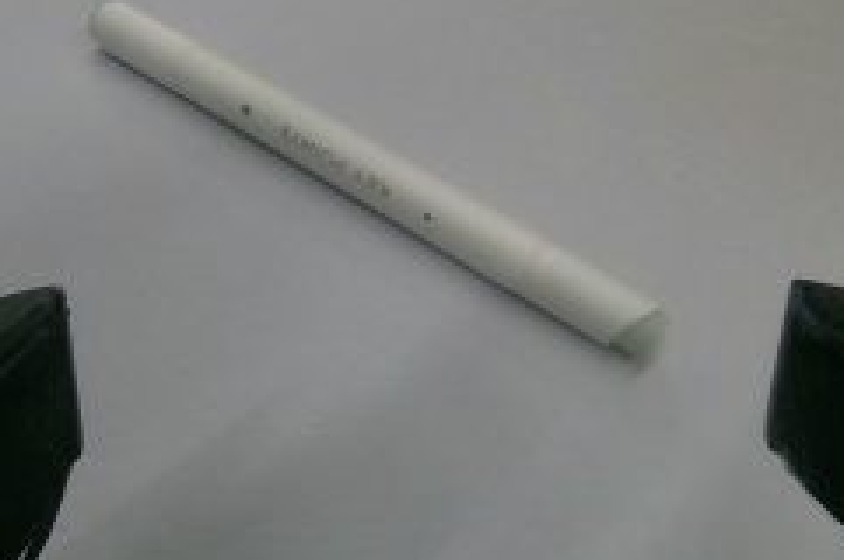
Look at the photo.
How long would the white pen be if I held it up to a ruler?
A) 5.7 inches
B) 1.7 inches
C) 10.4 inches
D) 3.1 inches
A
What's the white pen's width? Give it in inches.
0.5 inches.
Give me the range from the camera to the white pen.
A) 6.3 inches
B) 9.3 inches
A
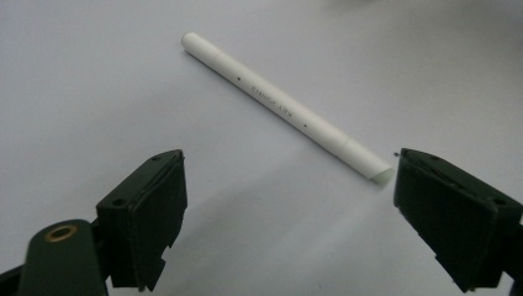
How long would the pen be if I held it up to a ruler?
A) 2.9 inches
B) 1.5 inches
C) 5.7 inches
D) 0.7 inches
C
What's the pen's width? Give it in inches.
0.5 inches.
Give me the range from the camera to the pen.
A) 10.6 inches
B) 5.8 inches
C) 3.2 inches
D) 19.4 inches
B
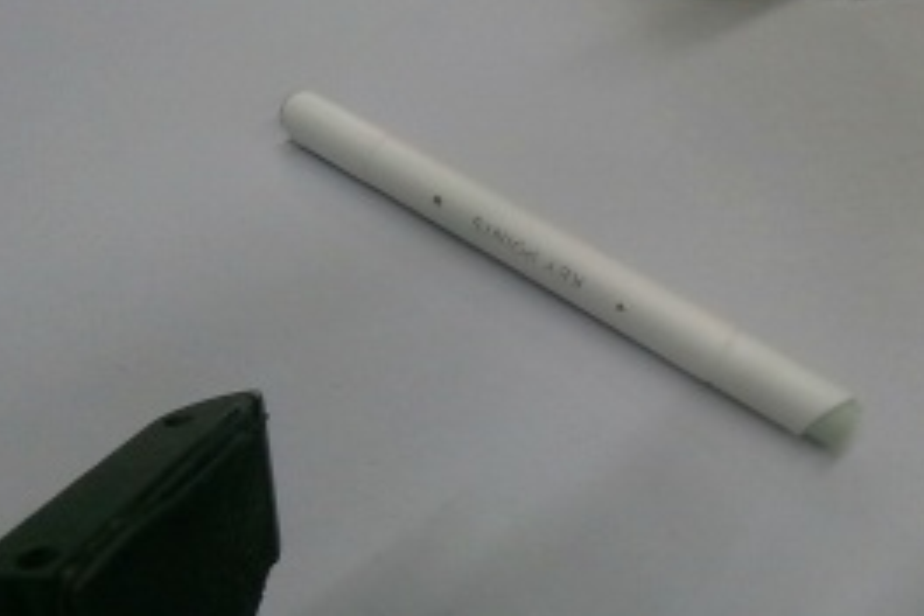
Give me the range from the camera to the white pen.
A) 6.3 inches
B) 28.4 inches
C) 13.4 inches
A
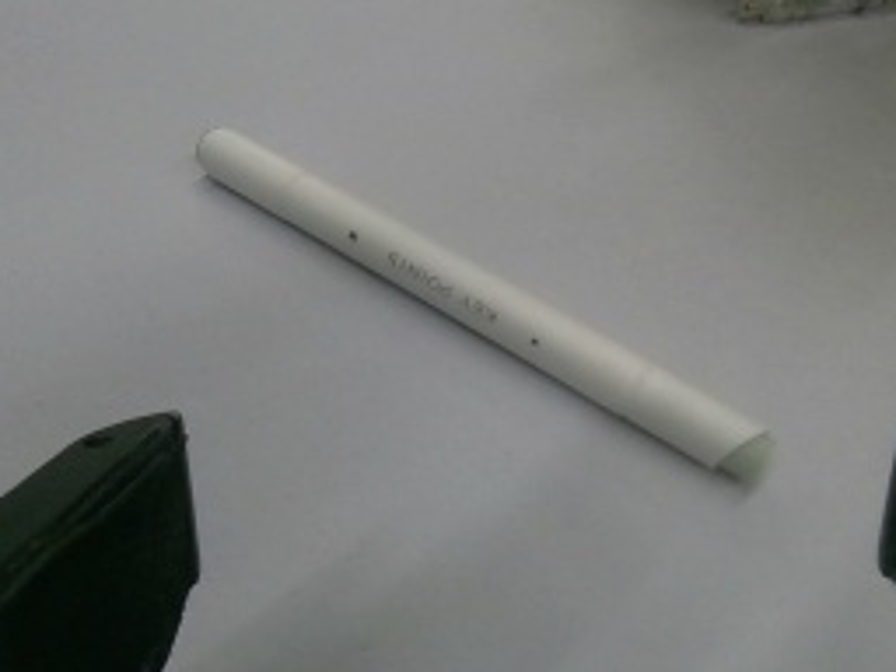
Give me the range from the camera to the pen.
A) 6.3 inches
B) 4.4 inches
A
